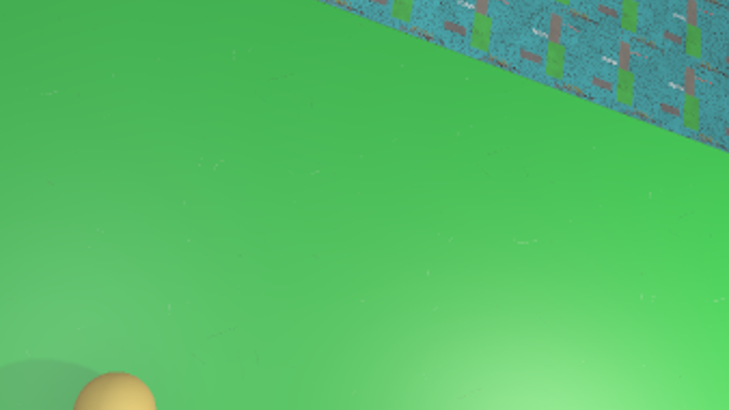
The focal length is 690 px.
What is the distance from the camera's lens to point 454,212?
1.781ft

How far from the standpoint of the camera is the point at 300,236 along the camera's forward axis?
48.5 centimetres

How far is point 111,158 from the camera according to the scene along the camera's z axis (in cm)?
43.6

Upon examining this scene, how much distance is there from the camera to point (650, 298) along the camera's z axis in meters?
0.608

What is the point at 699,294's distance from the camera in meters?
0.632

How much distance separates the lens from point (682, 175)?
0.651 m

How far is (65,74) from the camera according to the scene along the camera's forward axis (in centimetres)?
43.2

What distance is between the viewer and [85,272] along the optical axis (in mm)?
416

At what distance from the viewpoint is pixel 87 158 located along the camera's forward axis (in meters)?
0.429
